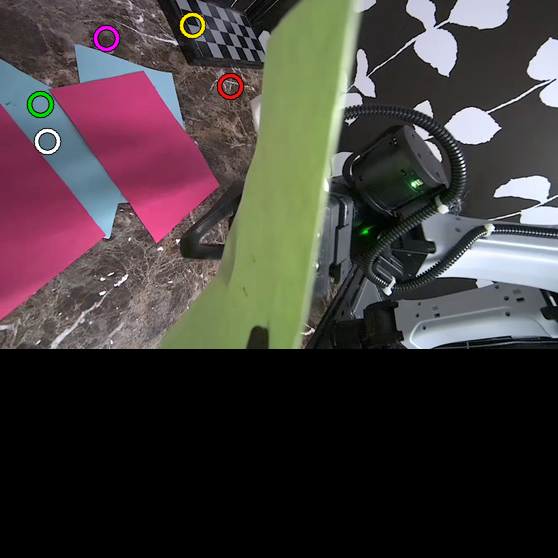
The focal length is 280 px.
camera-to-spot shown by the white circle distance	11.6 inches
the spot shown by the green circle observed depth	12.0 inches
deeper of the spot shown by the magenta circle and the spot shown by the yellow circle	the spot shown by the yellow circle
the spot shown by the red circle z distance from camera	24.5 inches
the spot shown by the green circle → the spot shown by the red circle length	14.6 inches
